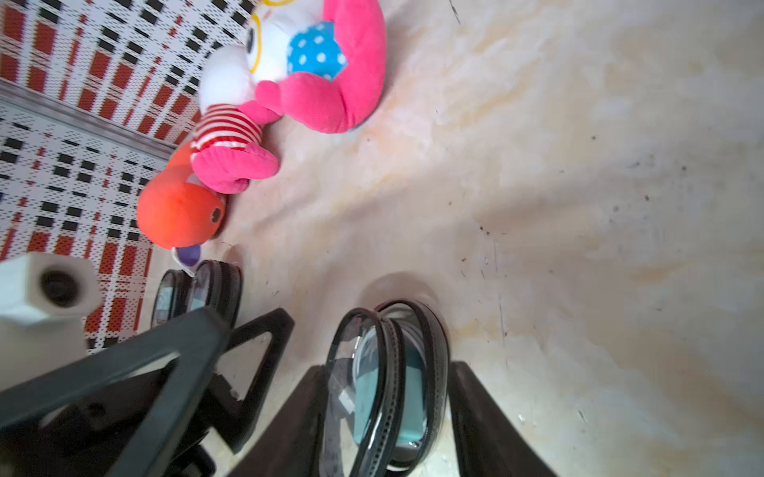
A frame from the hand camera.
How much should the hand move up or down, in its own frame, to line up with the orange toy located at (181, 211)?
In the gripper's frame, the vertical correction needed to align with the orange toy located at (181, 211) is 0.041 meters down.
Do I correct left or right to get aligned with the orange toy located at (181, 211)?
The side of the gripper that the orange toy located at (181, 211) is on is the left.
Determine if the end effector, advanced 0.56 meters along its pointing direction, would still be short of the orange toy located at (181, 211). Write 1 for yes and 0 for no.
0
